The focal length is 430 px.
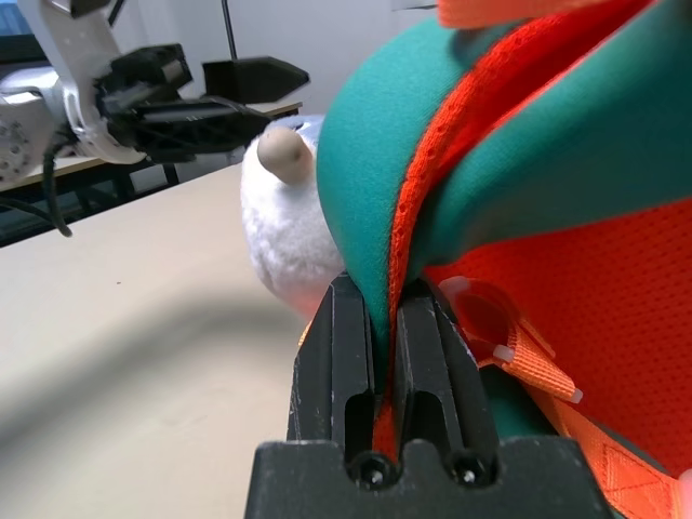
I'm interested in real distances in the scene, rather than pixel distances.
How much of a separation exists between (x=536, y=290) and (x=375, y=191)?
4.32 inches

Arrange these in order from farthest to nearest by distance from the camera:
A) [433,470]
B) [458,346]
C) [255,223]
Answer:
[255,223], [458,346], [433,470]

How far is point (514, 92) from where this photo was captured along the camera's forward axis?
93 mm

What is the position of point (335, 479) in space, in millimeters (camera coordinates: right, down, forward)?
(0, 30, 58)

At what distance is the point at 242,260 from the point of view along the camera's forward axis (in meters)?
0.503

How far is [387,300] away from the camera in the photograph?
3.92 inches

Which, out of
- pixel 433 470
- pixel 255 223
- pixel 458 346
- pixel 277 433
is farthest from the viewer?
pixel 277 433

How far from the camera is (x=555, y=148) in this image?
0.087 m

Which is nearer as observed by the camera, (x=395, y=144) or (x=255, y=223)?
(x=395, y=144)

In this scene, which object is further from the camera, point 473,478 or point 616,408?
point 616,408

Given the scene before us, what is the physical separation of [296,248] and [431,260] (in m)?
0.045

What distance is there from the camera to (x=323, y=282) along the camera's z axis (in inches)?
5.25

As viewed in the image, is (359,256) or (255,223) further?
(255,223)

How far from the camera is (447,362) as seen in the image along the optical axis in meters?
0.085

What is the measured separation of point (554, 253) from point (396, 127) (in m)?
0.104

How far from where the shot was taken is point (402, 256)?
0.096 meters

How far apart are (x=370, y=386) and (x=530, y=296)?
117 millimetres

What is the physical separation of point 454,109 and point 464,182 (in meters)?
0.016

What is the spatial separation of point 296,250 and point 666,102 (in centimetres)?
9.7

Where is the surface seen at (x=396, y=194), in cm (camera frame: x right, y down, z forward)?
(1.3, -1.4, 9.1)

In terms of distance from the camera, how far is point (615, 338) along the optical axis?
0.162 metres

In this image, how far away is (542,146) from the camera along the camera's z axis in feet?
0.287

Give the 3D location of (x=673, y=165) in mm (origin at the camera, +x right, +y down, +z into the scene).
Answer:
(71, -19, 86)
